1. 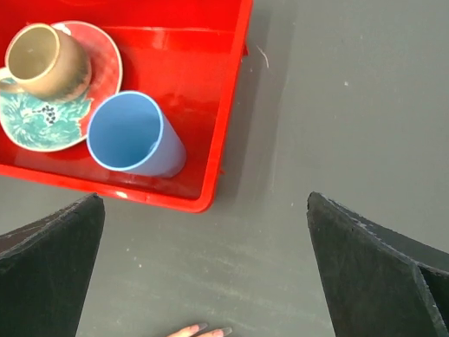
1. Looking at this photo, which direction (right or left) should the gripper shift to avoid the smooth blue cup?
Right
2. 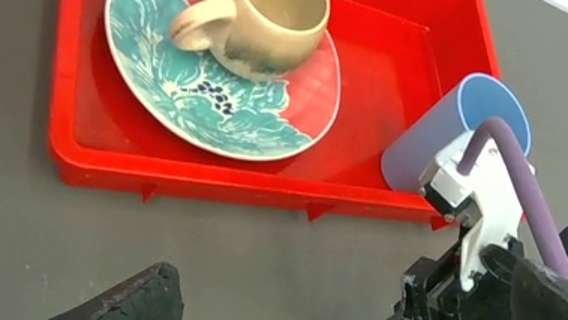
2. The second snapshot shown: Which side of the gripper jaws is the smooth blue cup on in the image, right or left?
Right
